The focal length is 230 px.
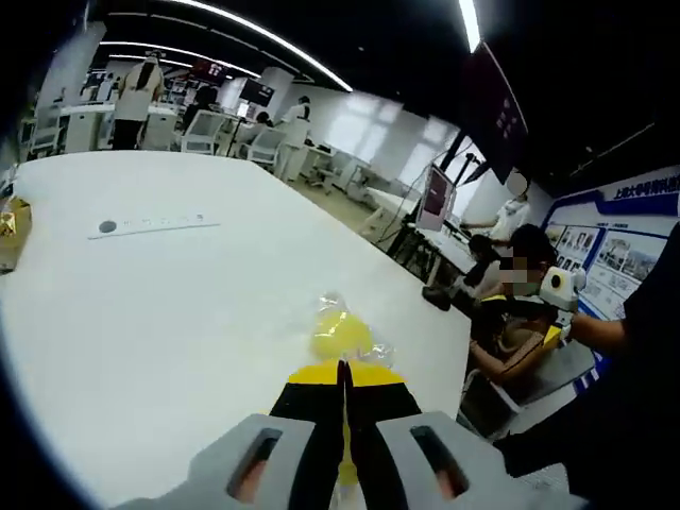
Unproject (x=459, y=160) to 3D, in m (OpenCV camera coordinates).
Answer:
(2.305, -1.884, 3.796)

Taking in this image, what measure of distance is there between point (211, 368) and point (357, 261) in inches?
17.32

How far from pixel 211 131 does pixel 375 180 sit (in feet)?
11.55

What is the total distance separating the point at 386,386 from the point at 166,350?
23.4cm

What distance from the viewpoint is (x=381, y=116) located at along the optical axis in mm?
4508

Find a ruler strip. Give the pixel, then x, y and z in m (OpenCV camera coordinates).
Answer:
[154,225], at (-0.352, -0.055, 0.305)

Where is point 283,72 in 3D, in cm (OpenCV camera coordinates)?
(-175.9, -525.0, 471.8)

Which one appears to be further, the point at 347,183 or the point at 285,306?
the point at 347,183

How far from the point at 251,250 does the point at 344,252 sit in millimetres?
260

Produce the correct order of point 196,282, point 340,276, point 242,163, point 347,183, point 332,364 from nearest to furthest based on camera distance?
point 332,364
point 196,282
point 340,276
point 242,163
point 347,183

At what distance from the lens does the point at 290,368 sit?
0.24m

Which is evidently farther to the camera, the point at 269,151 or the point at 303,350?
the point at 269,151

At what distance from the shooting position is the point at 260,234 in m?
0.47

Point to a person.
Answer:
[510, 319]

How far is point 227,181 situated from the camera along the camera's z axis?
0.65 metres

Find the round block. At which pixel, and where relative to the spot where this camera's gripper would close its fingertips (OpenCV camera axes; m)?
(338,334), offset (-0.005, 0.048, 0.146)

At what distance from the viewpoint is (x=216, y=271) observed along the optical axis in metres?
0.31

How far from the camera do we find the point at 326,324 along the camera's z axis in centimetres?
27.7

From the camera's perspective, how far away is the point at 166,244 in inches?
11.37

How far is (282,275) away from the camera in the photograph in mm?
387
